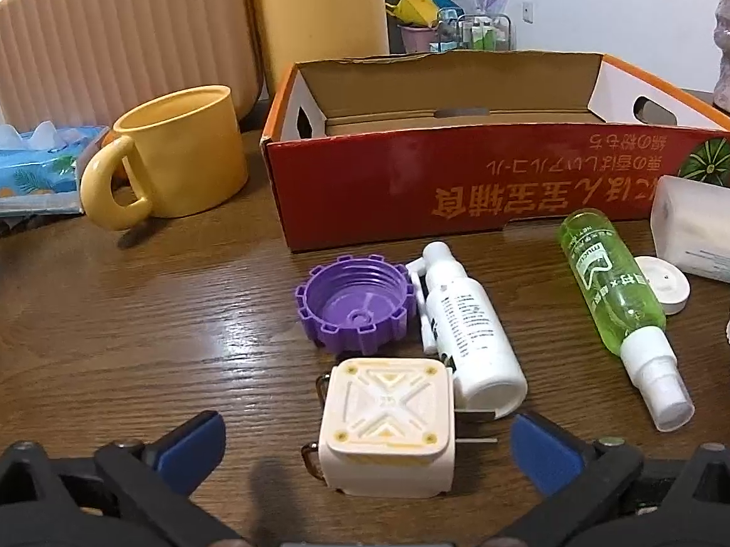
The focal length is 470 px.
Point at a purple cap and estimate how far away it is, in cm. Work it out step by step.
Location: (355, 304)
Endpoints: (297, 305), (415, 305)
Apparent size = 415 − 297 = 118 px
Physical size ≈ 5.3 cm
Depth = focal length × physical size ÷ apparent size = 470 × 5.3 ÷ 118 = 21.1 cm
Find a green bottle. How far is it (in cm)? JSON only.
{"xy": [627, 313], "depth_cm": 17.8}
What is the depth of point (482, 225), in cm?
27.2
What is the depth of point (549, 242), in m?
0.27
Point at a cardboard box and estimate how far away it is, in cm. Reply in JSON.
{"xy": [376, 149], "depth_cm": 23.3}
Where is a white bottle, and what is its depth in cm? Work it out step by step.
Location: (460, 324)
Endpoints: (424, 349), (497, 316)
Apparent size = √((497 − 424)² + (349 − 316)²) = 80 px
Physical size ≈ 3.3 cm
Depth = focal length × physical size ÷ apparent size = 470 × 3.3 ÷ 80 = 19.4 cm
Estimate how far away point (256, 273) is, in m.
0.26
